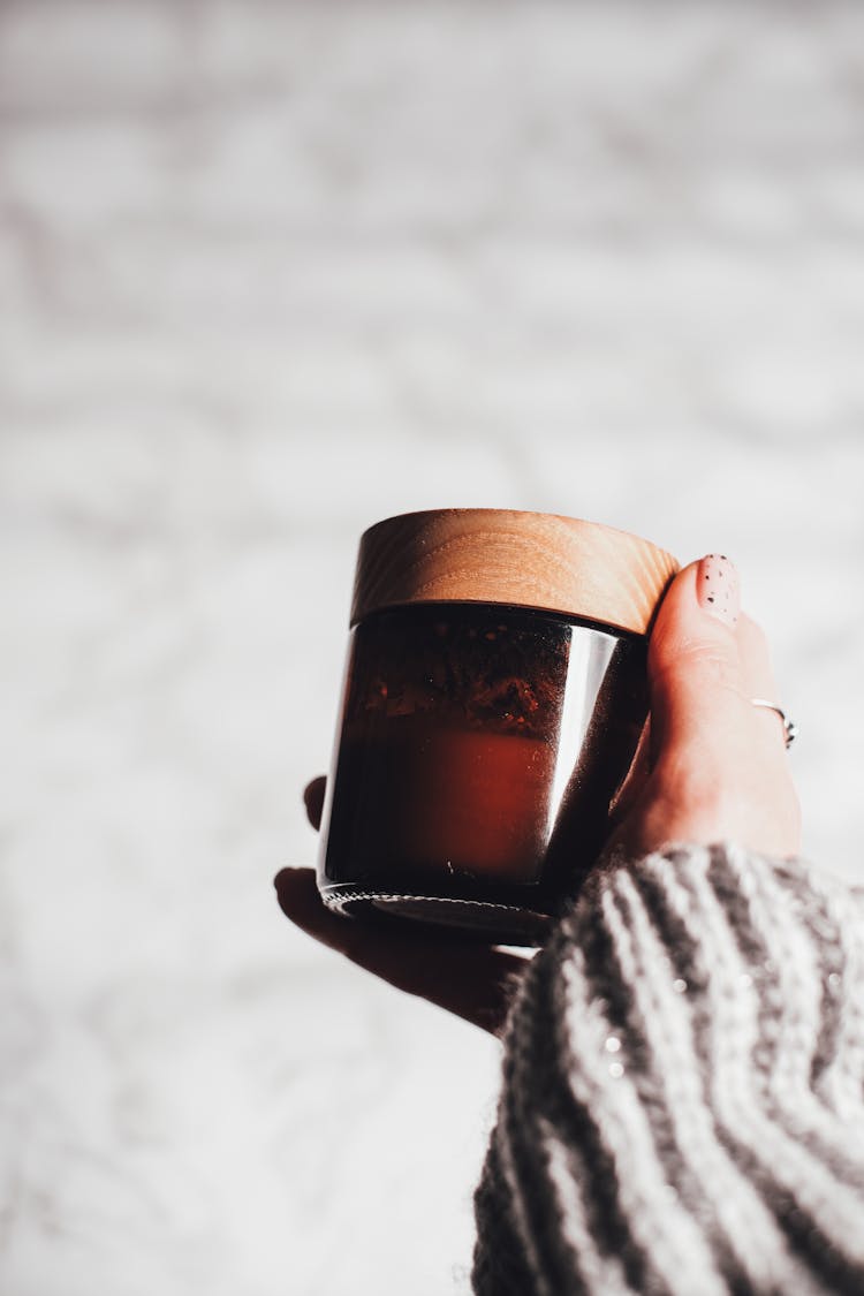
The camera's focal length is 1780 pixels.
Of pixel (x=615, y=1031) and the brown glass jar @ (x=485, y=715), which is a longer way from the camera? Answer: brown glass jar @ (x=485, y=715)
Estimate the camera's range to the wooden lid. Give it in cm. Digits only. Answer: 38.3
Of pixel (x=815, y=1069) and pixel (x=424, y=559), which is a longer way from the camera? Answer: pixel (x=424, y=559)
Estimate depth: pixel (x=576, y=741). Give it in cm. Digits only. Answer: 38.3
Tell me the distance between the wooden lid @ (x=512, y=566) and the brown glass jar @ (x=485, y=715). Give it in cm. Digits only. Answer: 3.3
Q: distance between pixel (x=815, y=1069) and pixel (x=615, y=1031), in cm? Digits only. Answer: 4.0
